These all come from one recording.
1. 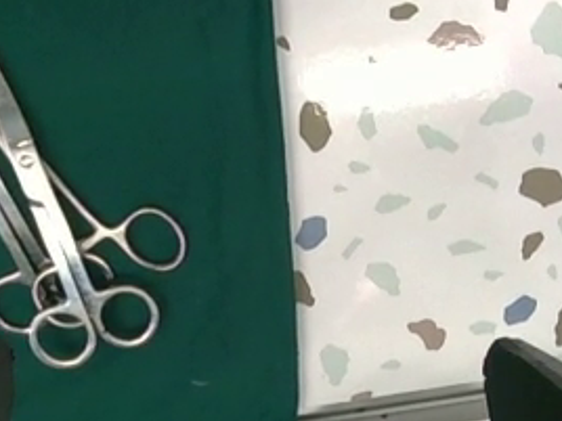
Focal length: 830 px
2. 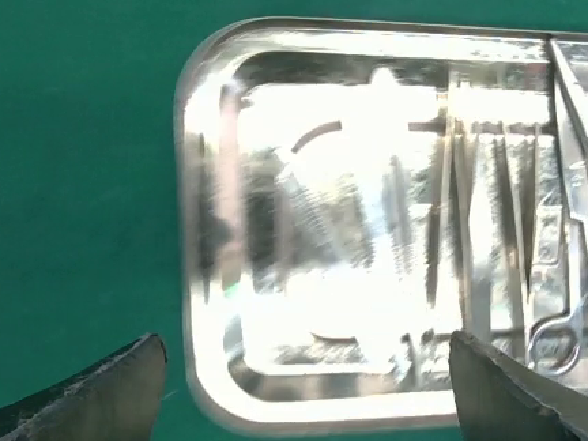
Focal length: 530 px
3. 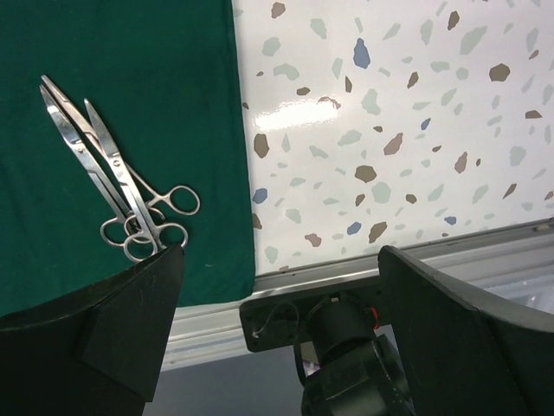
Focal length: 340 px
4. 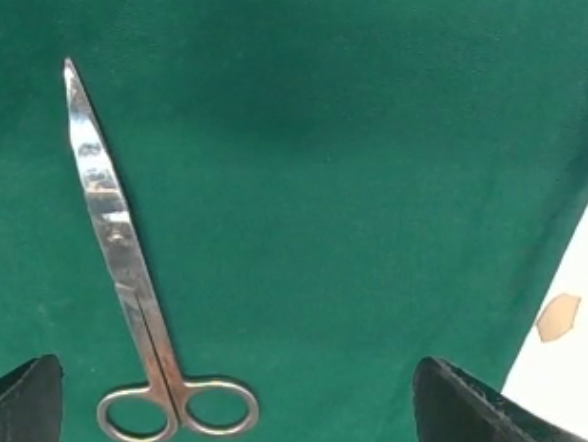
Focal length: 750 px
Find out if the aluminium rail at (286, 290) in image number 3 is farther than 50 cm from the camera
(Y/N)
N
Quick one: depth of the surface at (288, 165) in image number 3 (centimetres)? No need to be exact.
approximately 29 cm
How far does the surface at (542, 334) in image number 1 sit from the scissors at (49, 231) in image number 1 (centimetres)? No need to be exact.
approximately 22 cm
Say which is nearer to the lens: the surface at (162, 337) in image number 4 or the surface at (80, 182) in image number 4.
the surface at (80, 182) in image number 4
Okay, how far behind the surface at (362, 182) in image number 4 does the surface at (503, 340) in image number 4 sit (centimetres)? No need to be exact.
approximately 3 cm
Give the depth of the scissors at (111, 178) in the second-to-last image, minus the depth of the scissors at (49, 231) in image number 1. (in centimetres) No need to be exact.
-6 cm
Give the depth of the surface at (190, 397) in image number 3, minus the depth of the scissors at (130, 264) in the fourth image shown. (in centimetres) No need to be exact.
20 cm
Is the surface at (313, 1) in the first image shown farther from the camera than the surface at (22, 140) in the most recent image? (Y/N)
Y
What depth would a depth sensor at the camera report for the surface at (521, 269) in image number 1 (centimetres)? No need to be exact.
approximately 35 cm
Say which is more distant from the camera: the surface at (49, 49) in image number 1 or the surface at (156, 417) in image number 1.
the surface at (156, 417) in image number 1
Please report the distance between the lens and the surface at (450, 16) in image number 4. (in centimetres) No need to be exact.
approximately 18 cm
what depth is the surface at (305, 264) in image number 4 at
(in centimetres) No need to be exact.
approximately 21 cm
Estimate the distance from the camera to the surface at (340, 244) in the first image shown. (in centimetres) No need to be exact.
approximately 34 cm
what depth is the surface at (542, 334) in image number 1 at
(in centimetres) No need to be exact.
approximately 37 cm
